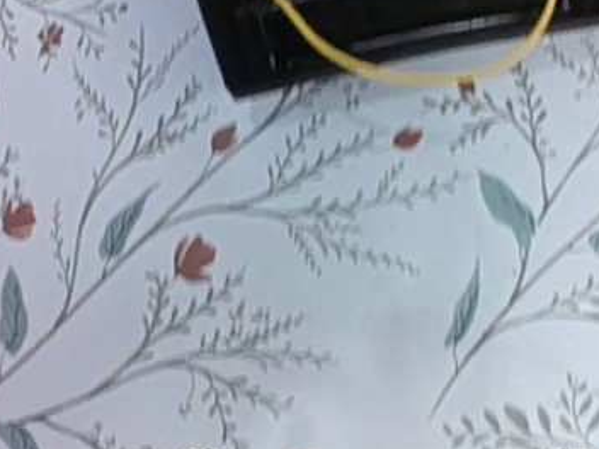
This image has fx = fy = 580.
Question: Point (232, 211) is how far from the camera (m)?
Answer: 0.190 meters.

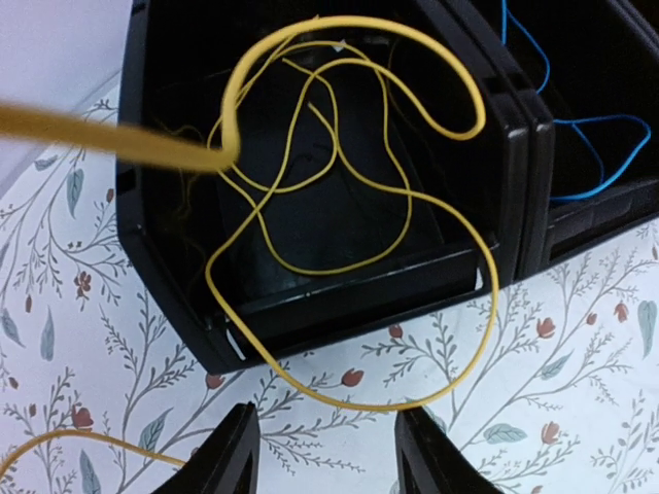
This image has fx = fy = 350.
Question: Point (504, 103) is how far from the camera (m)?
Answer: 0.090 meters.

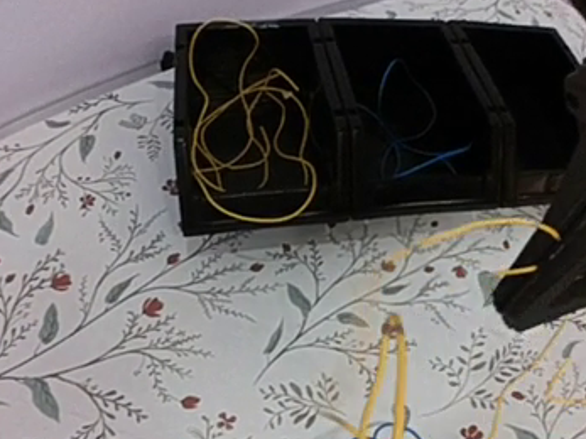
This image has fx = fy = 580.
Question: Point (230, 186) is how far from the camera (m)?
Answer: 0.454 meters.

